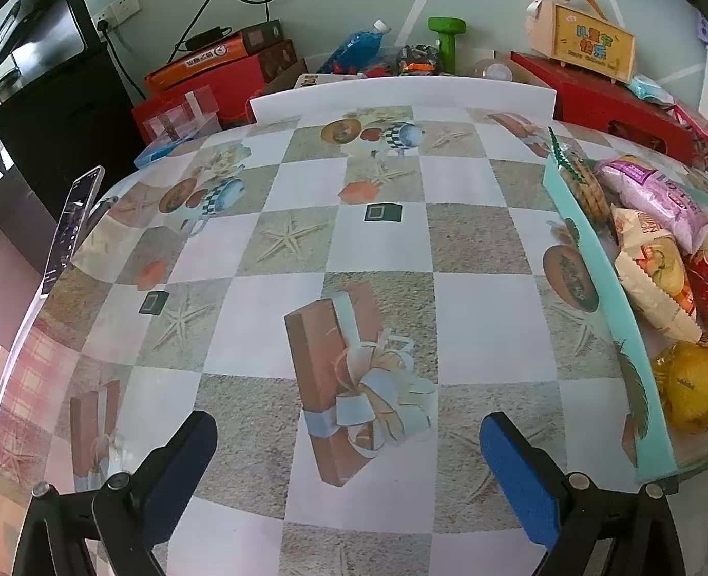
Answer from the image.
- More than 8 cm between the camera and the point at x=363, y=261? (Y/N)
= Y.
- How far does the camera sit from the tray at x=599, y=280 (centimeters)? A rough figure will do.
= 14
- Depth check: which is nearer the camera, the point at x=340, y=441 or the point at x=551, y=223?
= point at x=340, y=441
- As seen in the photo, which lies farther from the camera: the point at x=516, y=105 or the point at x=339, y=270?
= point at x=516, y=105
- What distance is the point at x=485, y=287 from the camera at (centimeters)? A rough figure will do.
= 16
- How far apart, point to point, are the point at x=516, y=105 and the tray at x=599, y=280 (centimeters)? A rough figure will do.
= 29
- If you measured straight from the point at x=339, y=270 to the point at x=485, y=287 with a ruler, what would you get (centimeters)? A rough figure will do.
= 8
